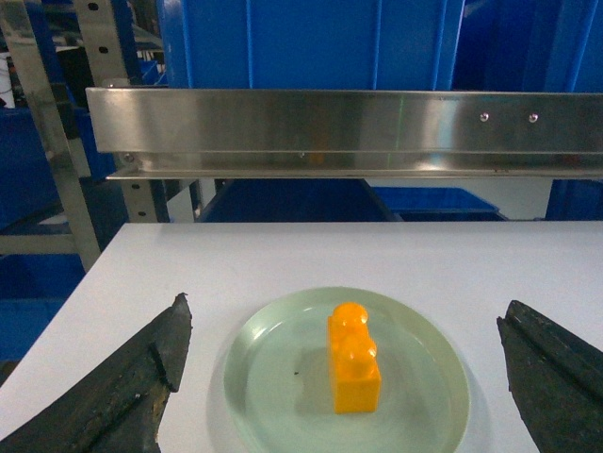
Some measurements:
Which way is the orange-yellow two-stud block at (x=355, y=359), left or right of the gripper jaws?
right
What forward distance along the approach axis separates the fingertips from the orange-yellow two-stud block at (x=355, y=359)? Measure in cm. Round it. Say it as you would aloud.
ten centimetres
